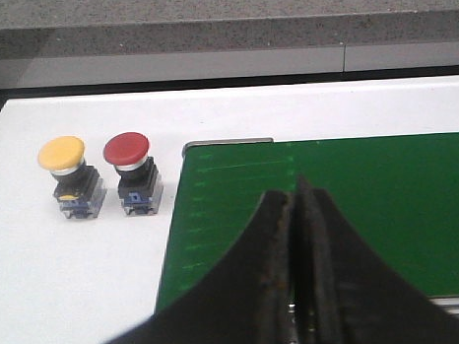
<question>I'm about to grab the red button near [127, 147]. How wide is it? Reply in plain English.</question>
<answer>Close to 3.8 cm.</answer>
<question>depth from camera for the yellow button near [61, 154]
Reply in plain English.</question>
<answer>Maybe 41.4 cm.</answer>
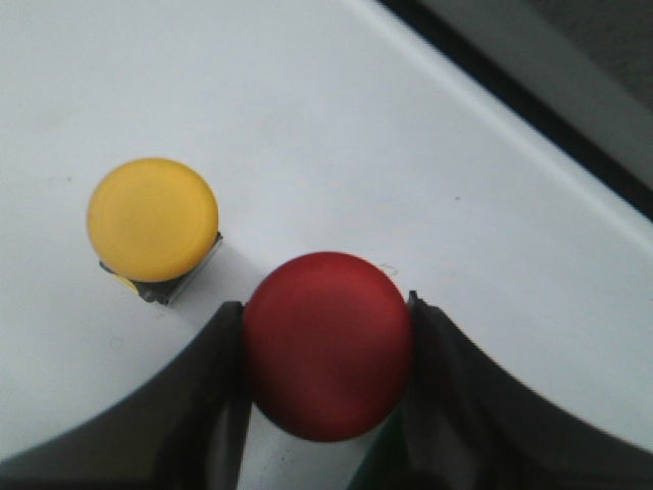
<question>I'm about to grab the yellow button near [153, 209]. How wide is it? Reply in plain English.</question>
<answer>Close to 3.9 cm.</answer>
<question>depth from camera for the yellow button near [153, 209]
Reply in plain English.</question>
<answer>Maybe 15.6 cm.</answer>
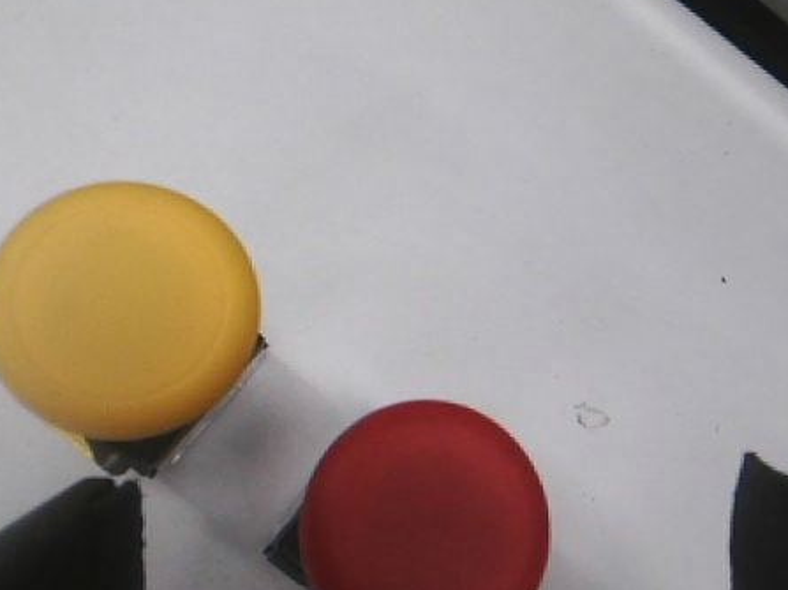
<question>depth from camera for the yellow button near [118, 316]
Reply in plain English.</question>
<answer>Maybe 12.6 cm.</answer>
